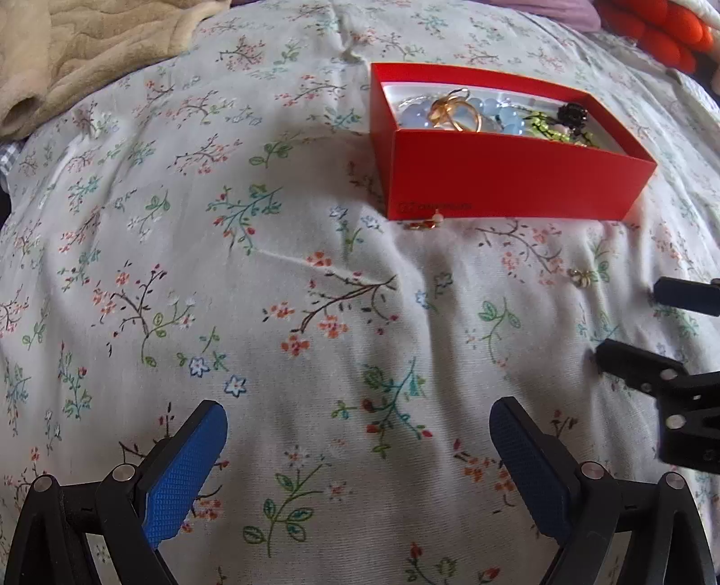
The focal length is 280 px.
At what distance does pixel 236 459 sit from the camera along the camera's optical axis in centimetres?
11.6

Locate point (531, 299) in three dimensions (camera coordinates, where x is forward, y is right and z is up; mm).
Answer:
(154, 88, 2)

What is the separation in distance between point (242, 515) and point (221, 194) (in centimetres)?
17.1

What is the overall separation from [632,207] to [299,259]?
0.804ft

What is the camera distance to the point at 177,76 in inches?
10.94

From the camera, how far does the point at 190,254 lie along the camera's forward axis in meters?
0.162

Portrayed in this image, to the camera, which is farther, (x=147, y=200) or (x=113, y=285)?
(x=147, y=200)

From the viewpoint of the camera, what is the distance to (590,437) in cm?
11.5

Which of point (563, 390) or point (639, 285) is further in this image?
point (639, 285)

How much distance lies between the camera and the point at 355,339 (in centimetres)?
14.1

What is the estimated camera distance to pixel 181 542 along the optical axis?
0.313ft

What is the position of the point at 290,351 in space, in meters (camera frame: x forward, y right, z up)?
(0.137, -0.029, -0.021)

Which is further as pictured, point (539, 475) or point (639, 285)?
point (639, 285)

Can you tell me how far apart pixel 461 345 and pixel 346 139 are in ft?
0.498

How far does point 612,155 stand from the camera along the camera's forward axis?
5.23 inches

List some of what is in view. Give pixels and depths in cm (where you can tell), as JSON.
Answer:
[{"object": "red box", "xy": [508, 179], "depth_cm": 15.3}, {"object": "beige blanket", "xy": [81, 49]}, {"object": "pale blue bead bracelet", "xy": [416, 114]}, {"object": "floral bedspread", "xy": [269, 279], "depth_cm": 15.3}]

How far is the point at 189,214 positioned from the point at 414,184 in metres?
0.132

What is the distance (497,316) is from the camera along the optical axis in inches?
5.90
